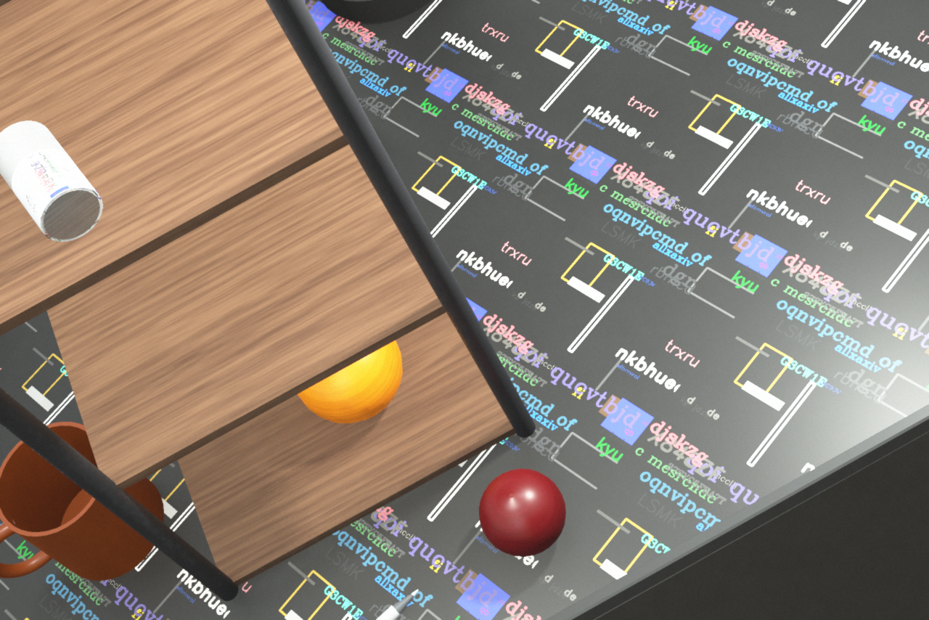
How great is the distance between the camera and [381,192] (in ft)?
2.479

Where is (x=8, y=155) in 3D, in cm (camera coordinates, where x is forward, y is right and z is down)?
(73.3, -22.9, -7.8)

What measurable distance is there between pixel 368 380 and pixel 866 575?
0.369 metres

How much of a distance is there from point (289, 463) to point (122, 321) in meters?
0.180

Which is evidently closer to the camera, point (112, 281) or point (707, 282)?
point (112, 281)

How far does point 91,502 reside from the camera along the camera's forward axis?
0.974m

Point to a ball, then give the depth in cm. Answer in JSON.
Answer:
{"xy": [522, 512], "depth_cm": 92.1}

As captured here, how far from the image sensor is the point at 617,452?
3.227 feet

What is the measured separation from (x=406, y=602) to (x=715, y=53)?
0.484 metres

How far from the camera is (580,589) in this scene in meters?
0.943

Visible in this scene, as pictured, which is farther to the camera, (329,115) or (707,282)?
(707,282)

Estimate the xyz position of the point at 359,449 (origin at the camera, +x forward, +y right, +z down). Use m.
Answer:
(1.031, -0.074, 0.098)

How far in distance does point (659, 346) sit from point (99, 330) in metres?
0.378

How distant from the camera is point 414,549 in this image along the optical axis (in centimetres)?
98.9

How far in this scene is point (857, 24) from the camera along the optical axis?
3.622 feet

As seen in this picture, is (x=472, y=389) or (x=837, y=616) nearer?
(x=837, y=616)

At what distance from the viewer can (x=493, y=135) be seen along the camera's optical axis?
114.7cm

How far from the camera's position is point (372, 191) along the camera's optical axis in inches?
36.24
